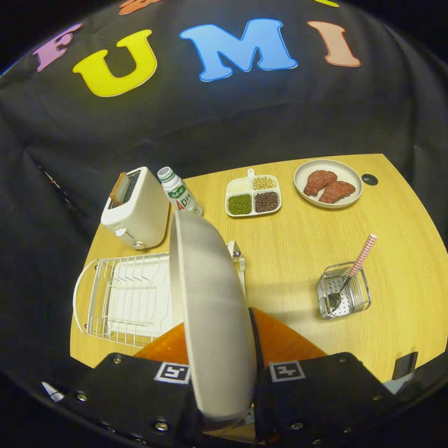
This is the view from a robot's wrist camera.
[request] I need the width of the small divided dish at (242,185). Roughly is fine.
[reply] I'd say 158mm.
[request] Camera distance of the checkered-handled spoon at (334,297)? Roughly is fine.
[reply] Maybe 355mm.
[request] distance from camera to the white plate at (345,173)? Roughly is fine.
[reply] Its depth is about 533mm.
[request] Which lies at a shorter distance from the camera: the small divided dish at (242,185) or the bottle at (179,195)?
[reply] It's the bottle.
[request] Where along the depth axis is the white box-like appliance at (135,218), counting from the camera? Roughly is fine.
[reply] Approximately 447mm.
